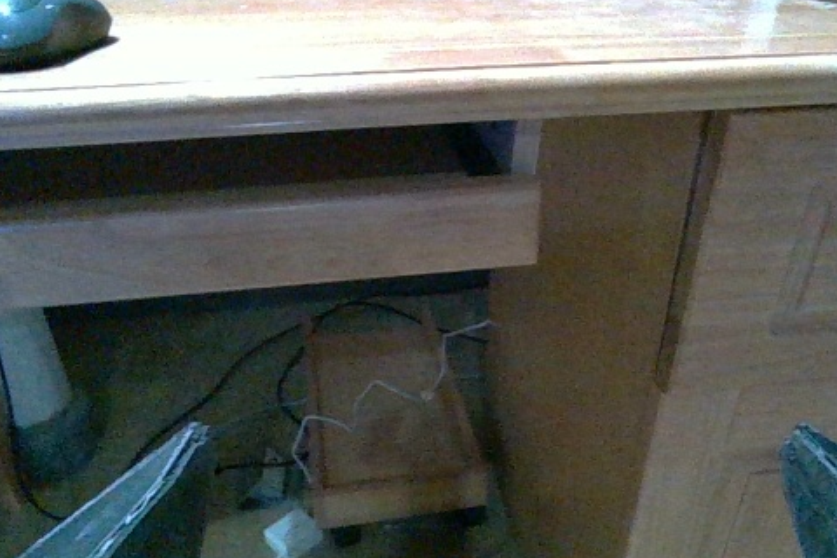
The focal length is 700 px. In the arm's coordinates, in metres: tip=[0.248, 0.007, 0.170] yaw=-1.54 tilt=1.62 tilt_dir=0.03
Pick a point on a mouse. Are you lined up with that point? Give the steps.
Mouse: pixel (23, 20)
Spot straight below the gripper: (488, 501)
Gap right in the picture ≈ -0.202 m
Gap up in the picture ≈ 0.266 m
Picture right, in the arm's axes = (cos(yaw), sin(yaw)) = (cos(-1.54), sin(-1.54)) = (0.031, -1.000)
Picture up, in the arm's axes = (-sin(yaw), cos(yaw)) = (1.000, 0.031)
Move = gap right * picture right + gap up * picture up = -0.202 * (0.031, -1.000) + 0.266 * (1.000, 0.031) = (0.260, 0.210) m
Goal = tip + move = (0.248, 0.007) + (0.260, 0.210) = (0.508, 0.217) m
Length of the move = sqrt(0.260^2 + 0.210^2) = 0.334 m
Lined up (within 0.02 m)? 0.334 >= 0.02, so no
